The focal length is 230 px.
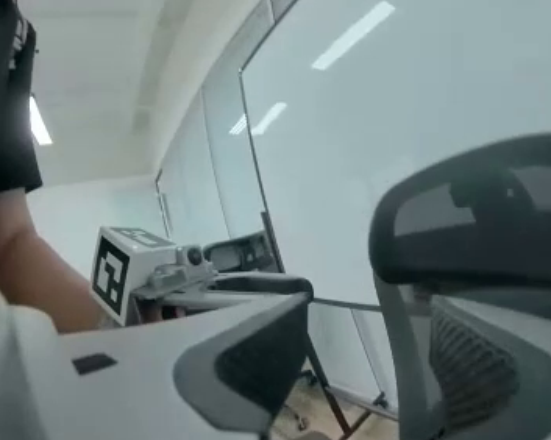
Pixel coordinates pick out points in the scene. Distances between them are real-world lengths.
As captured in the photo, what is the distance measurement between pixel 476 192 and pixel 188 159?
2.724m

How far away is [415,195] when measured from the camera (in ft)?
0.898

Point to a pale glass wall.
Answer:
(520, 17)

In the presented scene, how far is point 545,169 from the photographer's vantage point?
0.373 feet

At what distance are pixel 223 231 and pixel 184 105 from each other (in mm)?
1409

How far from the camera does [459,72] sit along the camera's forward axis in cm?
24.9

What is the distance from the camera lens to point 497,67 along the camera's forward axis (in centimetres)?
19.7

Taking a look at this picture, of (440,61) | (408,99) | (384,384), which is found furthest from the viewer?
(384,384)

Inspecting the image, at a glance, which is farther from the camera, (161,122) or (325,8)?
(161,122)

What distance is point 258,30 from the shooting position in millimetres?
1217

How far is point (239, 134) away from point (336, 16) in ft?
3.908

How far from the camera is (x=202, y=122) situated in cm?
209.4

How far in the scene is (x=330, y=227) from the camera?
24.03 inches

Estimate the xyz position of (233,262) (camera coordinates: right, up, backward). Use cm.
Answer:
(-18.1, -18.1, -106.2)

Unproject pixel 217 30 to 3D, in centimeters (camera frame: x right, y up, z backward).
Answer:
(-58.1, 145.9, -162.3)

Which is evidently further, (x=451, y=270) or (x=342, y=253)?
(x=342, y=253)

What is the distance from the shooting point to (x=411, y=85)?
0.329 m

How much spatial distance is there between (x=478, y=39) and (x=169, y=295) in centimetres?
52.2
